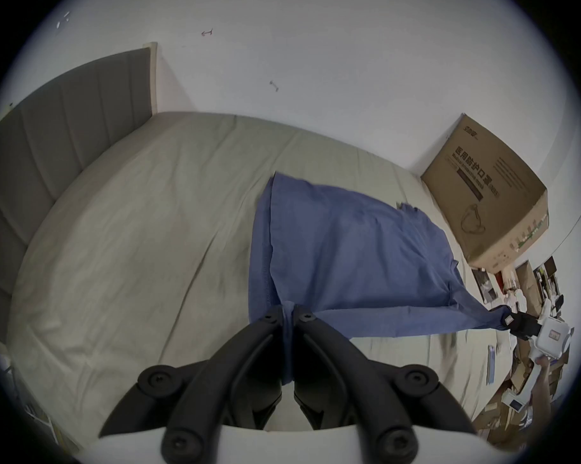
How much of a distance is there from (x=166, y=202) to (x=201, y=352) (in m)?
0.291

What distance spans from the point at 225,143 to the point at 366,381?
605mm

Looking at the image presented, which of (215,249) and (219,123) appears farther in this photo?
(219,123)

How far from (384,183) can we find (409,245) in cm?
35.3

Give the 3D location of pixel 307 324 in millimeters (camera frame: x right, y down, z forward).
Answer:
(8, 44, 79)

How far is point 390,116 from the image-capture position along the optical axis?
0.649 meters

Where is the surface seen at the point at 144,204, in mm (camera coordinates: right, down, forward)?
(-305, -59, 296)

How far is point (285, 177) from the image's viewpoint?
16.52 inches

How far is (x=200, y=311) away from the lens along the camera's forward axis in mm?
220

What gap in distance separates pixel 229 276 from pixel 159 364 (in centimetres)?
17.4

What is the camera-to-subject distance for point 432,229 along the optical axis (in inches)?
17.69

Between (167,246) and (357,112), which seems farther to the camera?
(357,112)

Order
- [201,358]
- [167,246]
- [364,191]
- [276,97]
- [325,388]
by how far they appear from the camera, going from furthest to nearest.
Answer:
[276,97] → [364,191] → [167,246] → [201,358] → [325,388]

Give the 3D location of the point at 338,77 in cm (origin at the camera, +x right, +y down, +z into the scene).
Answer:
(20.0, -63.2, 54.7)

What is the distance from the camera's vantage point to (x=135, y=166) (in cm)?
35.4

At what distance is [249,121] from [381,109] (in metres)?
0.591

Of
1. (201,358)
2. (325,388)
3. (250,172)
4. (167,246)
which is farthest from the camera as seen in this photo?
(250,172)

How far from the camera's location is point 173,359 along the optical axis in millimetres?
167

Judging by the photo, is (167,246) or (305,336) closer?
(305,336)

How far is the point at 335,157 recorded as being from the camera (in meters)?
0.626

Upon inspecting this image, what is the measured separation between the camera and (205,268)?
261 millimetres

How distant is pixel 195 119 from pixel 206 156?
335 mm

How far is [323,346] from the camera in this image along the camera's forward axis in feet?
0.211
